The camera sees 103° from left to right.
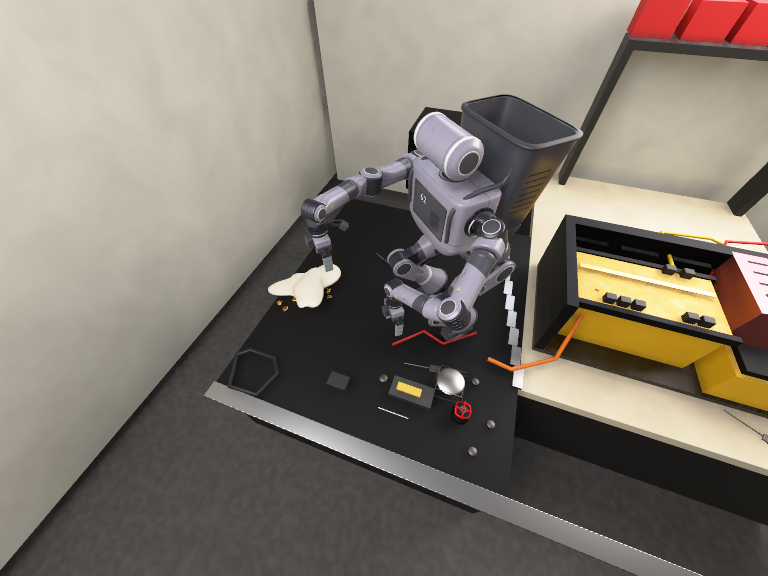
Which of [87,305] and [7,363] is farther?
[87,305]

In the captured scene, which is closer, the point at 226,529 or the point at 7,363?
the point at 7,363

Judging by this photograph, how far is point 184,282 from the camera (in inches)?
85.15

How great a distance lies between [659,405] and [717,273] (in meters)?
0.764

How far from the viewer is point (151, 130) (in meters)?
1.694

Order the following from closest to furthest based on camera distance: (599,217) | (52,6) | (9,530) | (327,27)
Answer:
(52,6) → (9,530) → (599,217) → (327,27)

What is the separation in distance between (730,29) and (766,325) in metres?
1.744

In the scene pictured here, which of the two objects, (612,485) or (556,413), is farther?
(612,485)

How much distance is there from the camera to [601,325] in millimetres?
1540

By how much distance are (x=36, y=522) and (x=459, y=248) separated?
263.8 centimetres

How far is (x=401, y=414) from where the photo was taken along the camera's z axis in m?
1.459

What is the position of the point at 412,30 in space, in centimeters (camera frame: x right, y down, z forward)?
(22.8, -206.4, 246.2)

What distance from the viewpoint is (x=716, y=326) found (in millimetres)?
1373

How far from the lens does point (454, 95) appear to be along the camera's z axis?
8.855 feet

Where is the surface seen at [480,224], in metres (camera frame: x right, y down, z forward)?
(0.315, -0.207, 1.003)

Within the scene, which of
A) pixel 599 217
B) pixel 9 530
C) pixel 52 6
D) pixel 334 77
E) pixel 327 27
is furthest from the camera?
pixel 334 77

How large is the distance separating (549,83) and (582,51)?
0.844ft

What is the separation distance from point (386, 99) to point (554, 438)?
3060mm

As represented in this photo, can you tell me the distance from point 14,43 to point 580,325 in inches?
105.86

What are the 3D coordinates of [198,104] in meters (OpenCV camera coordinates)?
(-1.155, -1.143, 1.913)

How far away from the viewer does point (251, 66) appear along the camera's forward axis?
2.220 metres

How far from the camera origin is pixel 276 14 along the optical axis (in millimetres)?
2312

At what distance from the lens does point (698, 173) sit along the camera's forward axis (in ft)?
8.242
